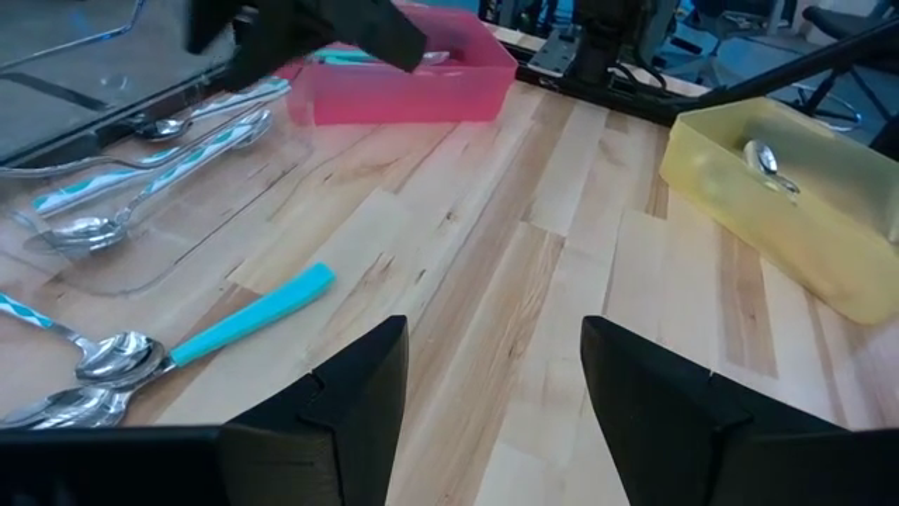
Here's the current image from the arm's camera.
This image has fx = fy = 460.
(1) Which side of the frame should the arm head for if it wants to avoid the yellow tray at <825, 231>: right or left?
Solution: Left.
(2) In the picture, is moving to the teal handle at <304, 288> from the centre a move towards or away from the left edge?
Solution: Towards.
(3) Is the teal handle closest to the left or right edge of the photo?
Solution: Left.
